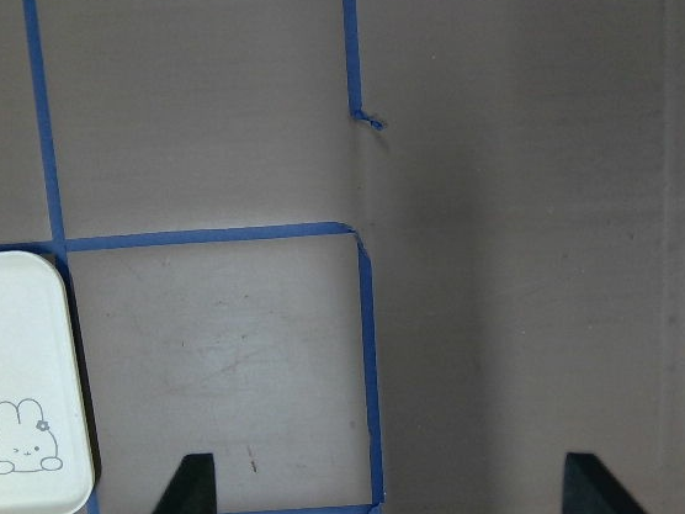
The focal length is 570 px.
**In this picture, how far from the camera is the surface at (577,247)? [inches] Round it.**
approximately 18 inches

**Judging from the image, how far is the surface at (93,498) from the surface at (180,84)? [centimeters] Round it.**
approximately 35 centimeters

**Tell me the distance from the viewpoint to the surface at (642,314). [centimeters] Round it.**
approximately 46 centimeters

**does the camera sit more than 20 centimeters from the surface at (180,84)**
yes

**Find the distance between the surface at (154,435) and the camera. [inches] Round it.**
approximately 19 inches

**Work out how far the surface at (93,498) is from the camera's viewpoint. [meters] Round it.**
approximately 0.48 meters

